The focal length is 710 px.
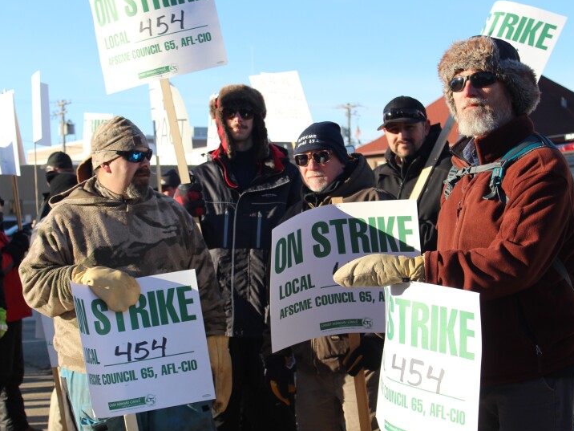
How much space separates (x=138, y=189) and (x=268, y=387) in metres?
1.30

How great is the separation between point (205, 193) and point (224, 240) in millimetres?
315

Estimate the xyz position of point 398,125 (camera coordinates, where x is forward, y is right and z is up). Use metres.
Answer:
(4.30, 0.67, 0.54)

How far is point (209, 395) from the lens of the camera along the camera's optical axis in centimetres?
309

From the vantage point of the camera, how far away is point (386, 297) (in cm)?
264

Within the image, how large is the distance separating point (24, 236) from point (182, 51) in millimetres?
2408

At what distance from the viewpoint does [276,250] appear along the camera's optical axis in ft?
10.8

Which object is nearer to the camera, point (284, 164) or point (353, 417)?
point (353, 417)

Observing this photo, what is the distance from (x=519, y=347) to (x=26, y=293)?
2.12 metres

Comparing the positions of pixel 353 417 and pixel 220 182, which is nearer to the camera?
pixel 353 417

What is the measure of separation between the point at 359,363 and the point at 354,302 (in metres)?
0.27

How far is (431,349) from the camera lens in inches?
94.7

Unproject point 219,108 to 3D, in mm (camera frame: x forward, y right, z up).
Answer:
(4270, -405, 637)

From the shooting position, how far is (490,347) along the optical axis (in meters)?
2.44

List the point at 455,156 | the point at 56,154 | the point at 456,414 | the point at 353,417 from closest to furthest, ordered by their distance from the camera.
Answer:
the point at 456,414 < the point at 455,156 < the point at 353,417 < the point at 56,154

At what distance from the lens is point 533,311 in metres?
2.39

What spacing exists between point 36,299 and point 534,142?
7.19 ft

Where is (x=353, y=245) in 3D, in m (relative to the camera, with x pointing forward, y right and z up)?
(3.14, 0.30, -0.13)

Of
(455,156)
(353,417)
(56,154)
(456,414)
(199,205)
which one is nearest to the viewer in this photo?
(456,414)

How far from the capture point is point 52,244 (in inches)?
128

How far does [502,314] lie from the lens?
7.95 ft

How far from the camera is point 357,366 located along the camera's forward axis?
3.17m

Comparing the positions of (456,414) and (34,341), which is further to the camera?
(34,341)
